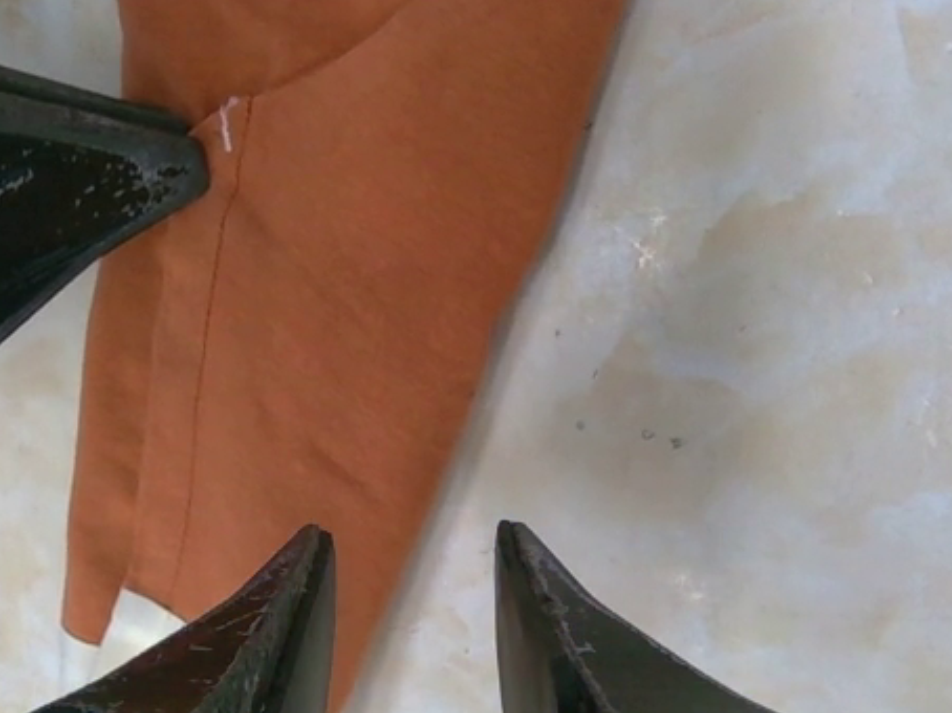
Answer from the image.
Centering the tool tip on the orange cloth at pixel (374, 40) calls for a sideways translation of 8 mm left.
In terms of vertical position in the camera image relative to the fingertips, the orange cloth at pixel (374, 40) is further up.
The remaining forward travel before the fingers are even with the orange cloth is 81 mm.
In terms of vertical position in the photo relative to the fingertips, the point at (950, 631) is further down.
